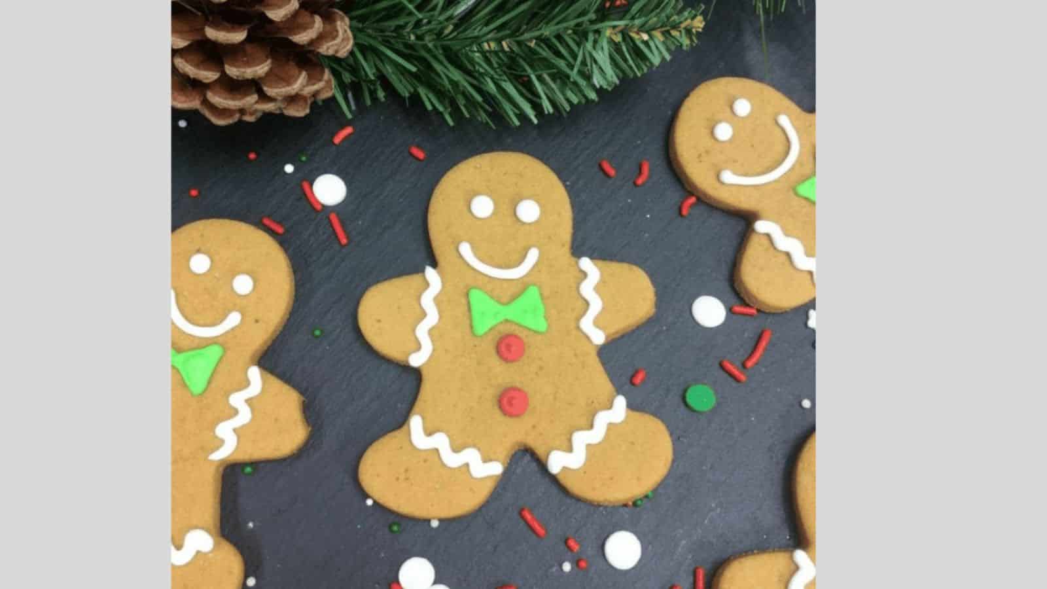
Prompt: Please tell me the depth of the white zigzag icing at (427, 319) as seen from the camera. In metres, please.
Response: 0.345

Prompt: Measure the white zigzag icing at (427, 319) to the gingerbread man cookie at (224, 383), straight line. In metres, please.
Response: 0.058

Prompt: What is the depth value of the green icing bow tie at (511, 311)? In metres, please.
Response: 0.348

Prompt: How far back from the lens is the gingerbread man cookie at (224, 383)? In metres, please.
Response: 0.339

